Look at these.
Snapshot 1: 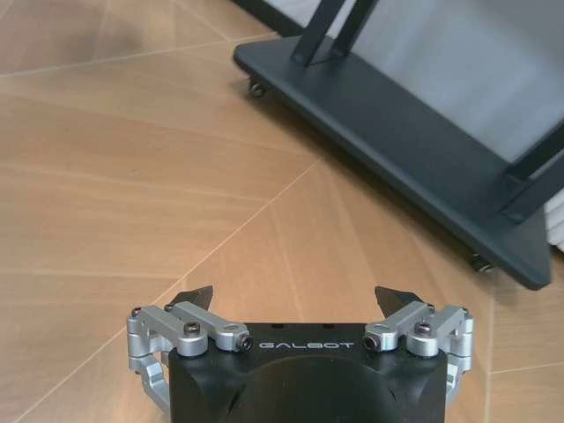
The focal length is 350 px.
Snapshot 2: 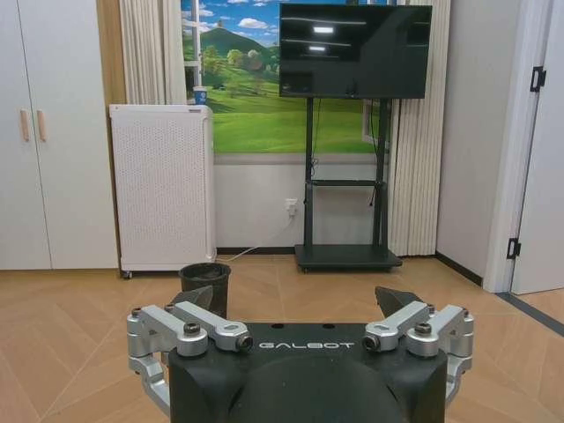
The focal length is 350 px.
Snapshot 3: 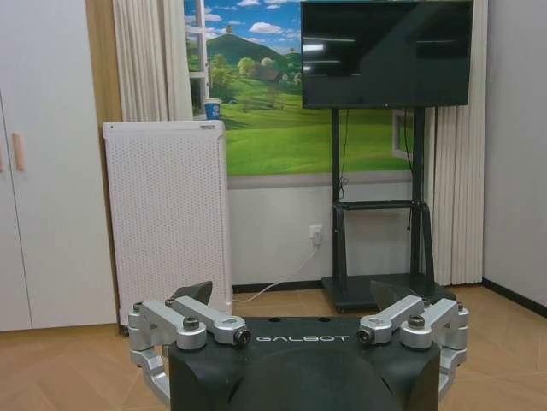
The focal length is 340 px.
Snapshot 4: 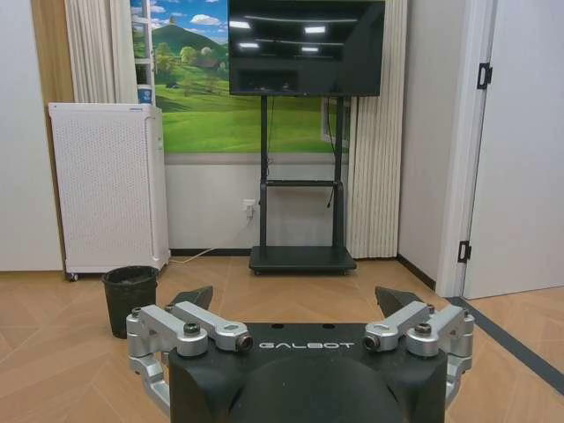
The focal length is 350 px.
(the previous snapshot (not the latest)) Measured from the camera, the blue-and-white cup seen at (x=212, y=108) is 165.8 centimeters away.
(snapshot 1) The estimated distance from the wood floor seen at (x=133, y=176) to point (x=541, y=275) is 58.6 centimeters.
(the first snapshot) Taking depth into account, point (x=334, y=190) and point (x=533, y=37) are 57.8 centimeters apart.
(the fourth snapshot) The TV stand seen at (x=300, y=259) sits 229.2 centimeters from the camera.
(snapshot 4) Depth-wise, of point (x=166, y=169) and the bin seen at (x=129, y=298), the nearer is the bin seen at (x=129, y=298).
